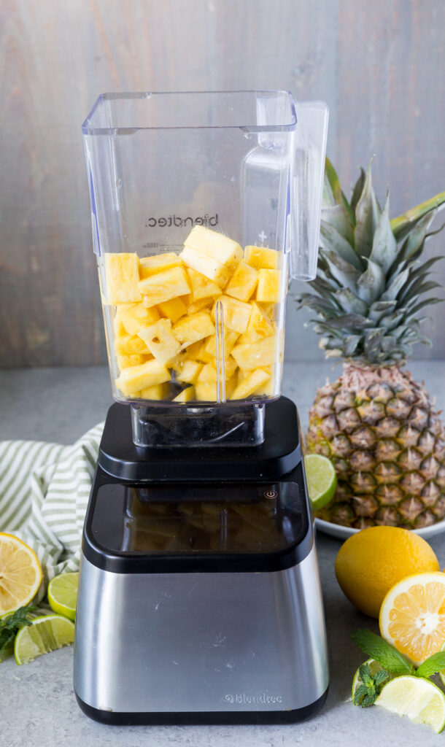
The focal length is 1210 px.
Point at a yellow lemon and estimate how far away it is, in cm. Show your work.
Pixel: (380, 564)
Opposite edges: (340, 586), (424, 540)
Apparent size = sqrt((424 - 340)^2 + (586 - 540)^2) = 96 px
Real size: about 6.8 cm
Distance from the camera = focal length * real size / apparent size = 1210 * 6.8 / 96 = 85.7 cm
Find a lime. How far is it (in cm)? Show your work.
Pixel: (42, 637)
Opposite edges: (14, 652), (71, 621)
Apparent size = sqrt((71 - 14)^2 + (652 - 621)^2) = 65 px
Real size: about 4.6 cm
Distance from the camera = focal length * real size / apparent size = 1210 * 4.6 / 65 = 85.6 cm
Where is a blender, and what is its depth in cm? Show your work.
Pixel: (199, 413)
Opposite edges: (199, 718), (203, 95)
Apparent size = sqrt((203 - 199)^2 + (718 - 95)^2) = 623 px
Real size: about 39.4 cm
Distance from the camera = focal length * real size / apparent size = 1210 * 39.4 / 623 = 76.5 cm
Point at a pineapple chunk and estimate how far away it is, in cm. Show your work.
Pixel: (214, 246)
Opposite edges: (188, 235), (241, 257)
Apparent size = sqrt((241 - 188)^2 + (257 - 235)^2) = 57 px
Real size: about 3.6 cm
Distance from the camera = focal length * real size / apparent size = 1210 * 3.6 / 57 = 76.4 cm
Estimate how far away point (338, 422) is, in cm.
97.6
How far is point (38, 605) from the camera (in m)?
0.882
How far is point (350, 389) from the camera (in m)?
0.975
